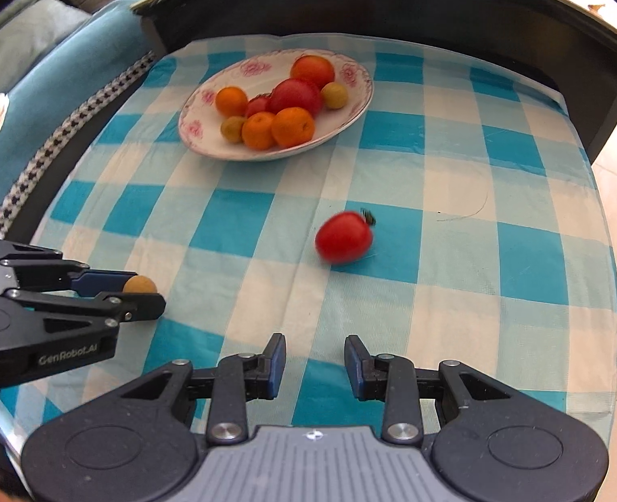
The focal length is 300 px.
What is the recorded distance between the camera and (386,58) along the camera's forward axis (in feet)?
0.964

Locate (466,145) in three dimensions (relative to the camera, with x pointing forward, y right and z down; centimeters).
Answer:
(22.5, 13.7, -9.5)

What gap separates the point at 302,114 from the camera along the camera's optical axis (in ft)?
0.706

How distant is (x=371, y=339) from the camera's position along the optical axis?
16.8 centimetres

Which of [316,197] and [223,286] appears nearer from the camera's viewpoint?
[223,286]

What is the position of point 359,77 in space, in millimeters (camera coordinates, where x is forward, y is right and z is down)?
(252, 48, -167)

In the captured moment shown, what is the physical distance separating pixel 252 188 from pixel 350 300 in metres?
0.123

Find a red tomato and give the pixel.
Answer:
[343, 236]

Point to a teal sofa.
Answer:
(49, 83)

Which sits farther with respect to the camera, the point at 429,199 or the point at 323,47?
the point at 323,47

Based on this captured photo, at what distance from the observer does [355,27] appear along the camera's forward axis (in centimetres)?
27.5

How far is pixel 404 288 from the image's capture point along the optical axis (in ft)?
0.588

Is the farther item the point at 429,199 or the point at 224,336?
the point at 429,199

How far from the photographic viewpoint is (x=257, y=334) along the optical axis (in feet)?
0.594

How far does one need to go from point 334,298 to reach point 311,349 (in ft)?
0.114

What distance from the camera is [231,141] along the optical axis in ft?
0.826

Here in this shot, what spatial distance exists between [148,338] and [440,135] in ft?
0.953

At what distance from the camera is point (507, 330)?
5.95 inches

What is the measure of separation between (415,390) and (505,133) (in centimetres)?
26.7
